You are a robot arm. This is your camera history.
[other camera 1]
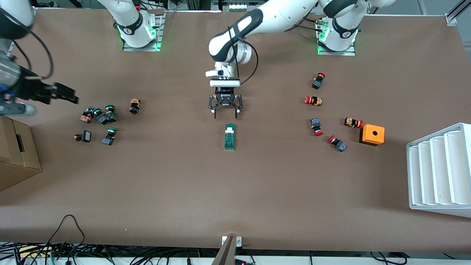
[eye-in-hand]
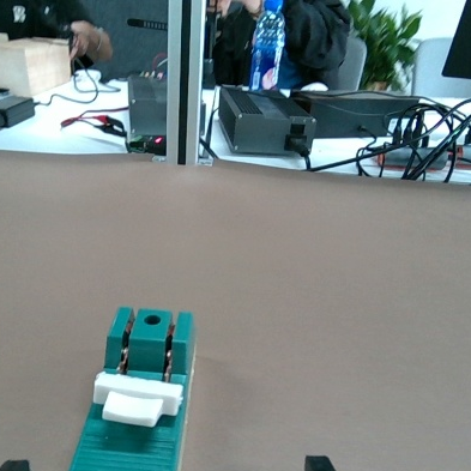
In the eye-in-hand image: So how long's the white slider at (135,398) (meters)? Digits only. 0.04
